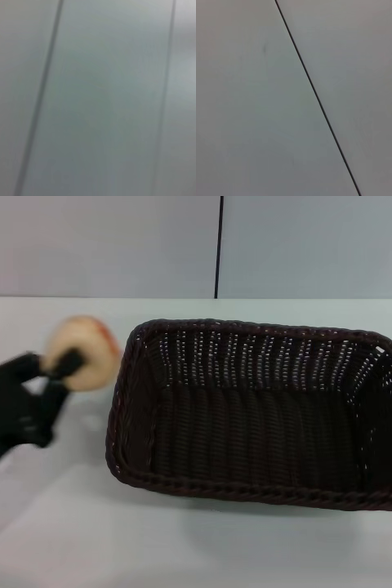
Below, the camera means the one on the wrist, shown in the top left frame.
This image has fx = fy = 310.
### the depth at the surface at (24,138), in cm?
I'd estimate 37cm.

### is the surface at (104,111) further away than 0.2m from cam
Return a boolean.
True

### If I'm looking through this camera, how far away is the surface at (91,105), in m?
Close to 0.47m.

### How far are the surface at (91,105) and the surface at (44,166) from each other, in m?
Around 0.12m.

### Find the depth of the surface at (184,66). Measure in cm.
Roughly 71cm.

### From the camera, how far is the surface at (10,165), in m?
I'd say 0.35m.

